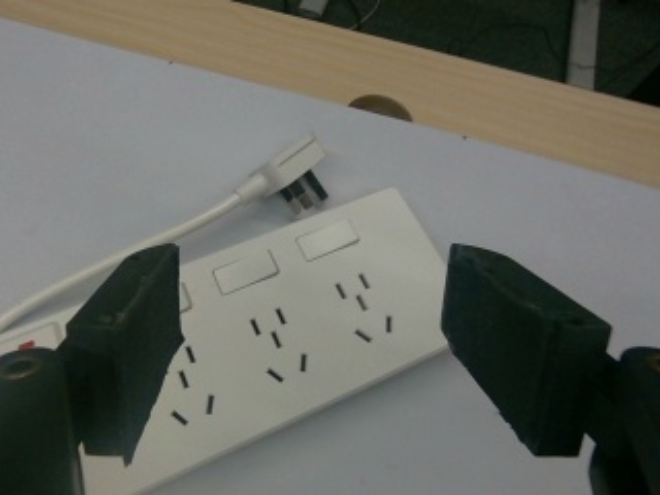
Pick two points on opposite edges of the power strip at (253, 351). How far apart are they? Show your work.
Physical size ≈ 8.4 cm
Endpoints: (209, 256), (287, 424)
Size in pixels = √((287 - 209)² + (424 - 256)²) = 185 px
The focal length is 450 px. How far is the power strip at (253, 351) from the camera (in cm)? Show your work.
Depth = focal length · physical size / size in pixels = 450 · 8.4 / 185 = 20.4 cm
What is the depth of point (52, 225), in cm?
25.0
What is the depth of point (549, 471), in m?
0.206
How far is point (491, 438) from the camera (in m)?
0.211
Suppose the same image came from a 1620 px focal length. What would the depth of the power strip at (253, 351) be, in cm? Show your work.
Depth = focal length · physical size / size in pixels = 1620 · 8.4 / 185 = 73.6 cm
